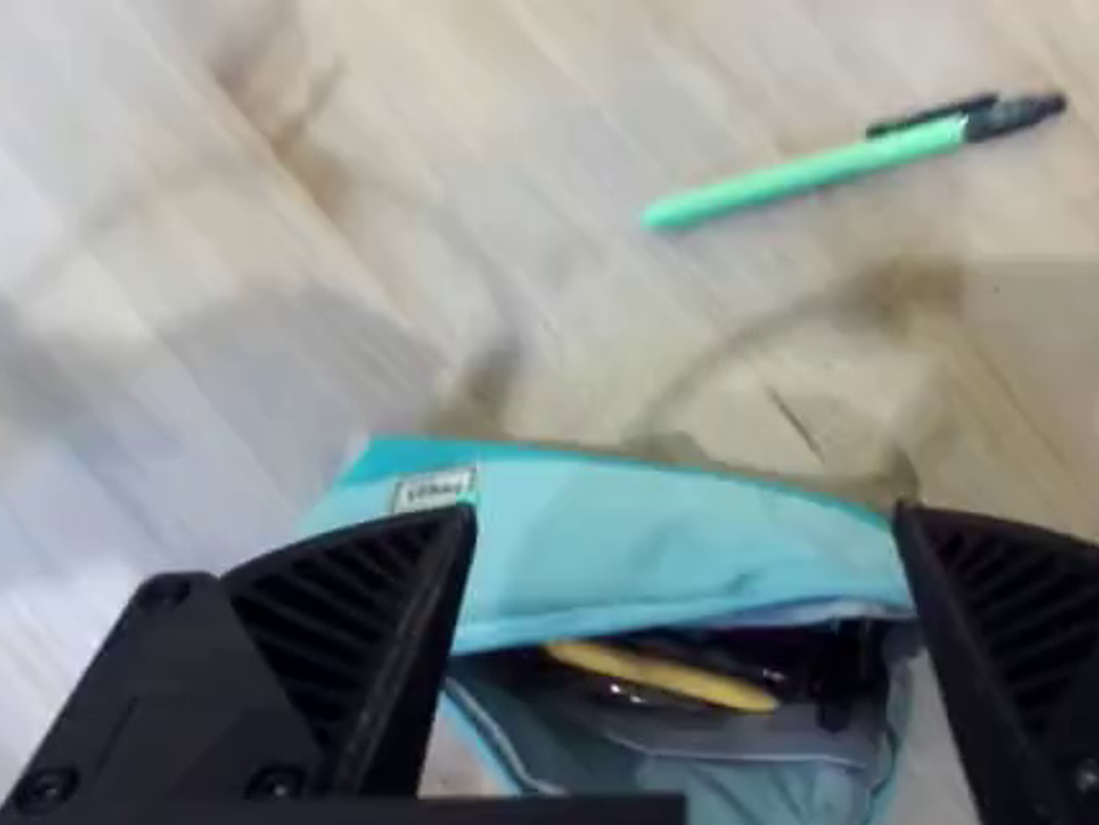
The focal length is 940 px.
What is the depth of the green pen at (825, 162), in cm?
31.3
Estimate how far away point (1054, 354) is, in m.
0.32
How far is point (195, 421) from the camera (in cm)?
39.3
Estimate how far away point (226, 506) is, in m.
0.40
